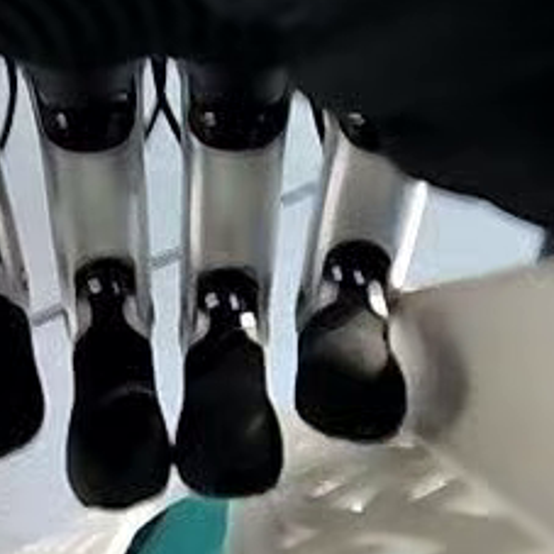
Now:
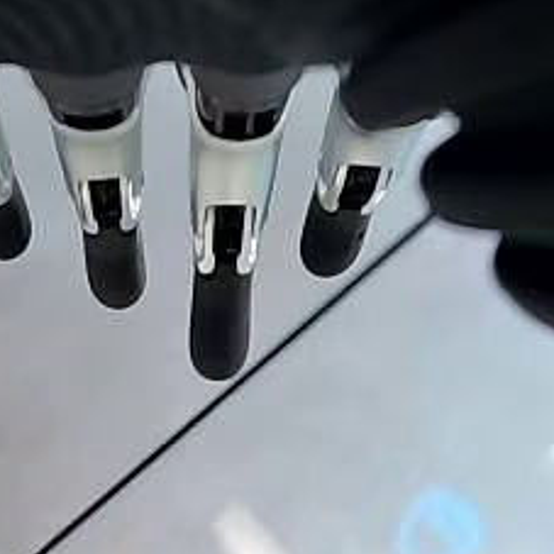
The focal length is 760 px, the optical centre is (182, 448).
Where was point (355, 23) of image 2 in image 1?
on the gripper
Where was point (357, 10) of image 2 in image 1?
on the gripper
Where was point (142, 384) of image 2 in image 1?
out of view
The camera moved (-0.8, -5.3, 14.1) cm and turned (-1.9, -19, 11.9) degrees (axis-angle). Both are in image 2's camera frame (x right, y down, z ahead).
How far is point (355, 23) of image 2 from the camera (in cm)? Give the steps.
Match in image 1: it moves with the camera, so can't triangulate
Estimated depth: about 6.6 cm
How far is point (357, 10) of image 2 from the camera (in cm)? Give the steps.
Match in image 1: it moves with the camera, so can't triangulate
Estimated depth: about 6.5 cm
